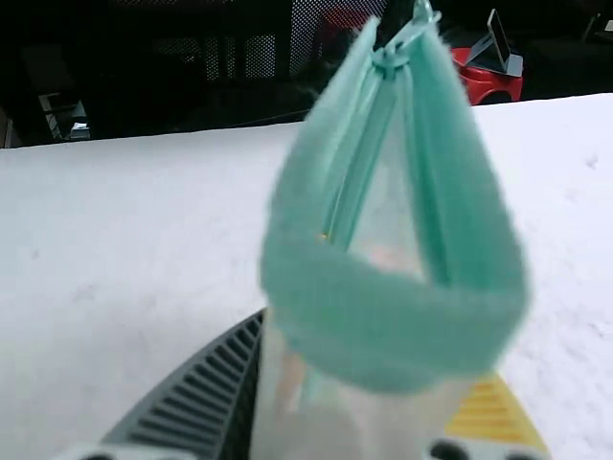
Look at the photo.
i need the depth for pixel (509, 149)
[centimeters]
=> 48.7 centimeters.
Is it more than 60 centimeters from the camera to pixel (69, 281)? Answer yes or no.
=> No.
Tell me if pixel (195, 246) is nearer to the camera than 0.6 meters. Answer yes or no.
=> Yes.
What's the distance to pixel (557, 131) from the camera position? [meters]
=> 0.518 meters.
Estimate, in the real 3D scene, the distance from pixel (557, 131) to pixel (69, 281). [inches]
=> 21.2 inches.
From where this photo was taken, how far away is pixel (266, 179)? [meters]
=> 0.420 meters.
